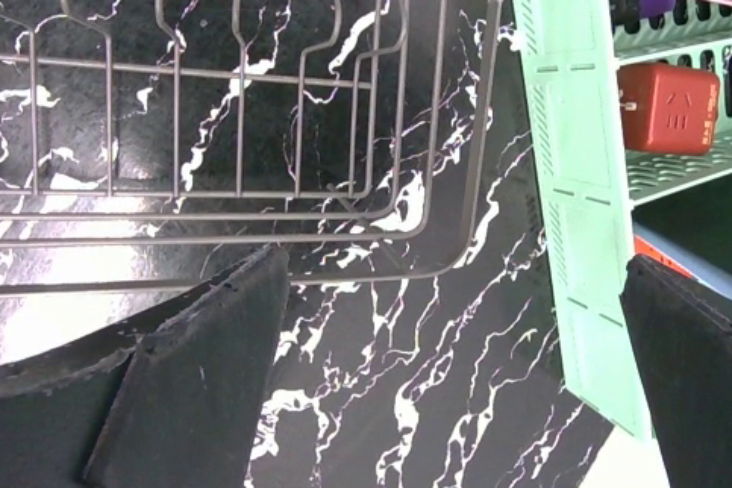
1. How far forward is the mint-green slotted organizer at [572, 155], measured from the fingertips along where the gripper points? Give it in mm.
174 millimetres
2. How far off are the gripper fingertips from the orange-red block at [670, 109]? Give it in mm.
275 millimetres
3. Quick one: lateral offset from the jaws to the mint-green slotted organizer at [572, 155]? Give it in mm.
75 millimetres right
